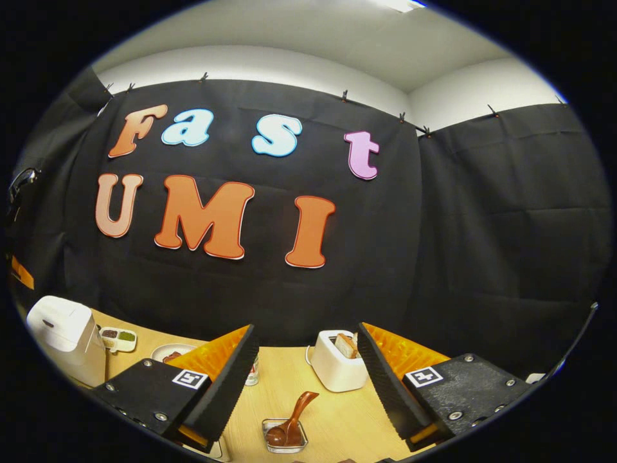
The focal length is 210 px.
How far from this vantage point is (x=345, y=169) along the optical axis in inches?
33.45

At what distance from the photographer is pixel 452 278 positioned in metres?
0.68

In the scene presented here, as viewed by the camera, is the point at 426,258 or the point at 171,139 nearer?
the point at 171,139

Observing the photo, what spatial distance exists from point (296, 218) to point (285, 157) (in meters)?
0.29

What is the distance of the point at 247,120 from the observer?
73.4 cm

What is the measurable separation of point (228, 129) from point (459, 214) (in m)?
1.04

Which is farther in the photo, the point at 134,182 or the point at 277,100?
the point at 277,100

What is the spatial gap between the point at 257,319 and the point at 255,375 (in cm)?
34.6

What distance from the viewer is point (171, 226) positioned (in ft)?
2.16

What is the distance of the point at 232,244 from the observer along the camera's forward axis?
72.2 cm

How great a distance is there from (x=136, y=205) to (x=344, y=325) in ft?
3.50

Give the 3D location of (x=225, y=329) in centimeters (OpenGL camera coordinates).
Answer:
(-34.4, -45.8, -71.2)

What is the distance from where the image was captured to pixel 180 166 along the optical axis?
2.146ft

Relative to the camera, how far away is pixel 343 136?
33.59 inches

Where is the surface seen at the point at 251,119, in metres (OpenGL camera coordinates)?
(-0.241, 0.545, -0.740)

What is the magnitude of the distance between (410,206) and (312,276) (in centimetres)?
60.8

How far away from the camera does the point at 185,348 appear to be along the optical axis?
0.47 m

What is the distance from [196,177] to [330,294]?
2.493 feet

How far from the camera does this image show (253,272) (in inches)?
29.31

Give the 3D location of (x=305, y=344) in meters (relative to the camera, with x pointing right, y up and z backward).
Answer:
(-0.011, -0.571, -0.788)

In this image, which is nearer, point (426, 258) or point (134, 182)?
point (134, 182)
